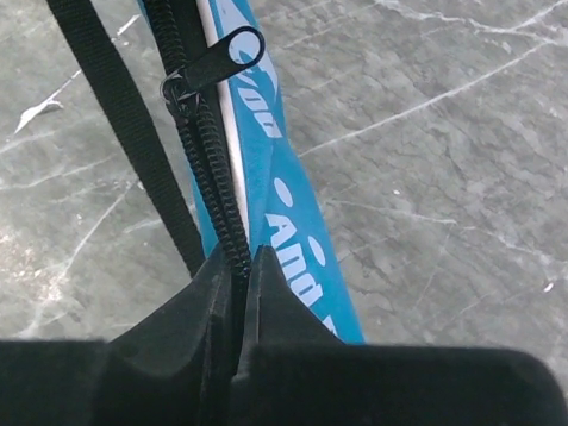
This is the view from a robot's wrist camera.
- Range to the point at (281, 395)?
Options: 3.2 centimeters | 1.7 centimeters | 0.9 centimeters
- 3.2 centimeters
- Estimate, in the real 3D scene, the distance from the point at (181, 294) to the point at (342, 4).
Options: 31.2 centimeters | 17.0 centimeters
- 31.2 centimeters
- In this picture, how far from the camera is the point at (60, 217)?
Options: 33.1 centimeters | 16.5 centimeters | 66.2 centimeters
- 33.1 centimeters
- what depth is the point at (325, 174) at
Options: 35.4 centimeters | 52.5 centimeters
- 35.4 centimeters
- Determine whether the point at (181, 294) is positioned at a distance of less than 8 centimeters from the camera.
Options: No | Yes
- No
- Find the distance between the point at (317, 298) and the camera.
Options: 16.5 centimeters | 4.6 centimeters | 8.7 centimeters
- 16.5 centimeters
